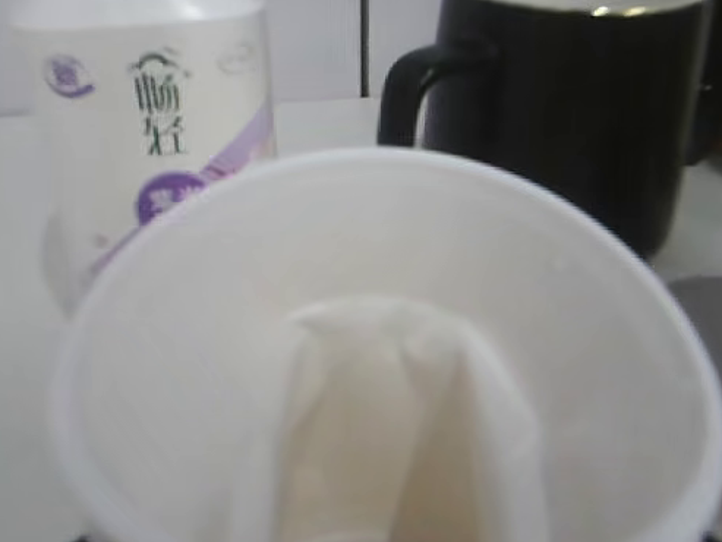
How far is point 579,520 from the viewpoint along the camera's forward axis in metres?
0.09

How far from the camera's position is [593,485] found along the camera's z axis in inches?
3.55

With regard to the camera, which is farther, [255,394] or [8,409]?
[8,409]

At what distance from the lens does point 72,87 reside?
0.16 metres

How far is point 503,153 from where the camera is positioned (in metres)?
0.21

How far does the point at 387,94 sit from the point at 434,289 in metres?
0.10

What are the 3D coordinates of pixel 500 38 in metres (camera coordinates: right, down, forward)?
(0.039, -0.065, 0.199)

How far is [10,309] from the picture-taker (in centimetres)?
22.4

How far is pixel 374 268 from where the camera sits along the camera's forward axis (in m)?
0.11

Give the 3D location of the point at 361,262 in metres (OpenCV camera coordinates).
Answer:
(0.000, -0.001, 0.112)

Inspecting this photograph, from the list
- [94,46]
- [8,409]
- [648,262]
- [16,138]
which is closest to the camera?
[94,46]

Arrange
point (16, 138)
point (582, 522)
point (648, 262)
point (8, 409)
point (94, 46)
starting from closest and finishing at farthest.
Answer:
point (582, 522) → point (94, 46) → point (8, 409) → point (648, 262) → point (16, 138)

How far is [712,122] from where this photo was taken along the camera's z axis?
295mm

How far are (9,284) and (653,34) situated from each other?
0.21m

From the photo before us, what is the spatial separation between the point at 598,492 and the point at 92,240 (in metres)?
0.14

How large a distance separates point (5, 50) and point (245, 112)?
226 mm

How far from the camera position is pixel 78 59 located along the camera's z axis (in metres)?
0.15

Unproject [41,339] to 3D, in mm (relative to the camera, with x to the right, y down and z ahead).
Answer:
(-92, 20, 212)

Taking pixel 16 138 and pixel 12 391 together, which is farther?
pixel 16 138

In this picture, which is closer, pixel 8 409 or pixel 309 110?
pixel 8 409

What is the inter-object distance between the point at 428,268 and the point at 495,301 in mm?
11

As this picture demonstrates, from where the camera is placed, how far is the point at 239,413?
0.11 meters
